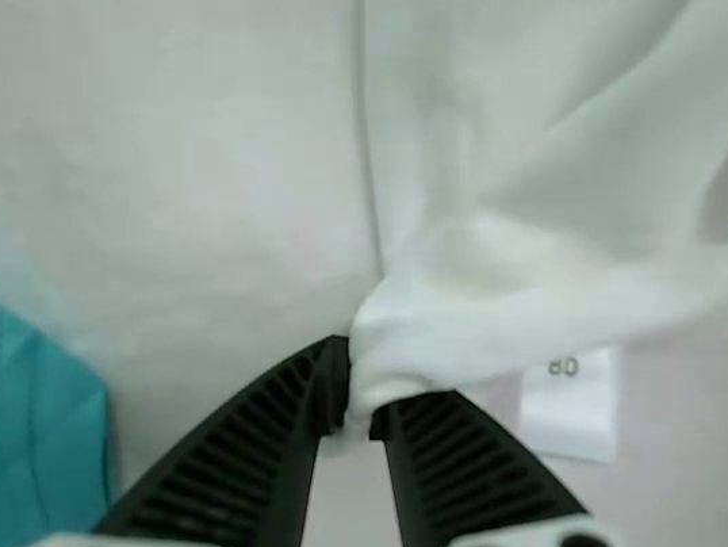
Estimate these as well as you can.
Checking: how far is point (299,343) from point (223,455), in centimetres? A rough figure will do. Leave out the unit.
3
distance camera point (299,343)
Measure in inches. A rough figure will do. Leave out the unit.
5
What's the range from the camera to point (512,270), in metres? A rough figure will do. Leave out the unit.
0.12
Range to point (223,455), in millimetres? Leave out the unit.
95
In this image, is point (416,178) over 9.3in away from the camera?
no
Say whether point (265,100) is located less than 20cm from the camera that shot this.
yes
